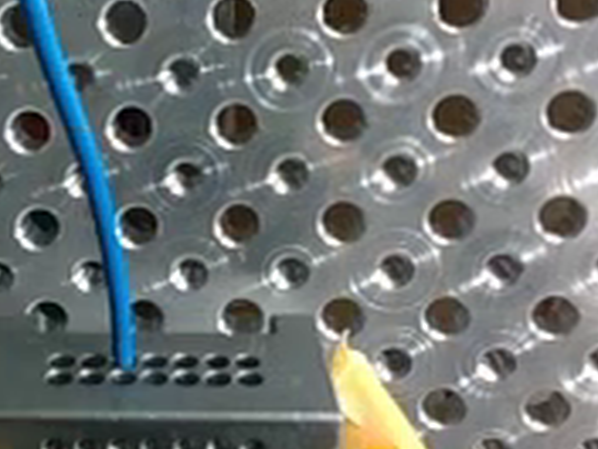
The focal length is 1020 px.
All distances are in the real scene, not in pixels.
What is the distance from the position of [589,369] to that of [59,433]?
13.2 centimetres

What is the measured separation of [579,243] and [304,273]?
52mm

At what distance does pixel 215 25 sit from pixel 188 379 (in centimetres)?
9.0

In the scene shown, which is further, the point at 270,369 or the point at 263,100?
the point at 263,100

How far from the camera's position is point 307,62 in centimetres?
19.3

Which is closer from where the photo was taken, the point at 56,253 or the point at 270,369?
the point at 270,369

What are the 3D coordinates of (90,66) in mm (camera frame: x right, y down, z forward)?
(-40, -30, 192)

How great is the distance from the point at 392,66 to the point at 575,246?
4.9 cm

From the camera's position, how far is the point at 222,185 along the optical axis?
19.9 cm

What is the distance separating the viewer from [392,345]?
21.0 cm

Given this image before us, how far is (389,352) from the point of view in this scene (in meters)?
0.21

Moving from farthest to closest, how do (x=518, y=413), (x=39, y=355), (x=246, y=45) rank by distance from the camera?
(x=518, y=413) → (x=246, y=45) → (x=39, y=355)

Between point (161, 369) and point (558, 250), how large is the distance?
0.11 m

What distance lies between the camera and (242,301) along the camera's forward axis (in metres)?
0.21

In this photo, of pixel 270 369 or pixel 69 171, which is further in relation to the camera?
pixel 69 171

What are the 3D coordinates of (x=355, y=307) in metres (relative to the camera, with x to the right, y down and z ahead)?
(0.011, 0.017, 0.210)

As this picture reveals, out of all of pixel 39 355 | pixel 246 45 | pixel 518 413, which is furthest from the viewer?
pixel 518 413

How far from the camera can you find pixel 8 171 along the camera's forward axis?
196 millimetres

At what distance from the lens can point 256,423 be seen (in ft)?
0.37

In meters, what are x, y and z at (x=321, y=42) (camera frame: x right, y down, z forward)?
(0.004, -0.033, 0.191)

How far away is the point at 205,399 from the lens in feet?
0.38

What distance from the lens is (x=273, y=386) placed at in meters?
0.12

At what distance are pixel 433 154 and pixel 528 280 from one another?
0.03 metres
